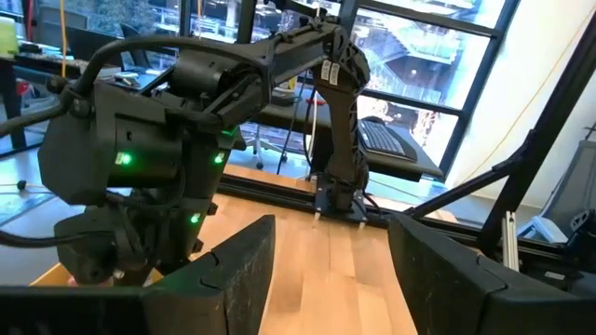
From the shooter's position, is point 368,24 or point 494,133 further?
point 368,24

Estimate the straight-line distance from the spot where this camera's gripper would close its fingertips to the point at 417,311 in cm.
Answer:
4.1

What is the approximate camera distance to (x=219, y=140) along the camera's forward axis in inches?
10.14

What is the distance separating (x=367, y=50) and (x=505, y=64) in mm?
1297

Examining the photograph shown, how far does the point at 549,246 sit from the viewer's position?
75.4 cm

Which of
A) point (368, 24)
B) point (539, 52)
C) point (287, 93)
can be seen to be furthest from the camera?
point (368, 24)

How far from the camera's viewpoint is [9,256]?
4.758 ft

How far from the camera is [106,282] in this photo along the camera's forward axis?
0.23 meters

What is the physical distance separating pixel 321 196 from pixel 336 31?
44.0 centimetres

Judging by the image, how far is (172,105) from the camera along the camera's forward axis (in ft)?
0.80

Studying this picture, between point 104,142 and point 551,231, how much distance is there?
74.35 inches

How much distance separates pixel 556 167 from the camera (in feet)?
8.22

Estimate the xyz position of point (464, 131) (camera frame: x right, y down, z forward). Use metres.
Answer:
(1.751, -0.413, 3.205)

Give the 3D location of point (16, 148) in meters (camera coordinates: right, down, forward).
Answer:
(-2.270, -0.174, 2.379)

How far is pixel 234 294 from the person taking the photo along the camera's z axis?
2.53 inches

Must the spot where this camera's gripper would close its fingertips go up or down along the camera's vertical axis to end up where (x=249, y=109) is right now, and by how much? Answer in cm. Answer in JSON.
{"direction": "up", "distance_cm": 7.0}

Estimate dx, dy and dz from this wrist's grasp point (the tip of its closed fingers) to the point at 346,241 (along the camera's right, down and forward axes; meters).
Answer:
(0.088, 0.133, 0.532)

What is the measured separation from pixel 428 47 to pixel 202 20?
234.7 centimetres

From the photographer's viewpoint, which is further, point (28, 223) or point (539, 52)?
point (539, 52)

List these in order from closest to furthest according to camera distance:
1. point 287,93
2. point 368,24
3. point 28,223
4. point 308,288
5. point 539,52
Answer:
point 308,288, point 287,93, point 28,223, point 539,52, point 368,24

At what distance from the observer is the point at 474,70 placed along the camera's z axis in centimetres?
309.5

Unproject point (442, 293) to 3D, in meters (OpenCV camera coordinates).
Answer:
(0.032, 0.028, 0.068)

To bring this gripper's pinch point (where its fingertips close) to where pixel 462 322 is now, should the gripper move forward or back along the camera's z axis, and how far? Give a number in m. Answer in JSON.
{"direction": "back", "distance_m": 0.048}

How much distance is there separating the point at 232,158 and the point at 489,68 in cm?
270.1

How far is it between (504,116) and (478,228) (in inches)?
99.39

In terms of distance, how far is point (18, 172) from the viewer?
2.10 metres

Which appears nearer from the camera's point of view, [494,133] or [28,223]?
[28,223]
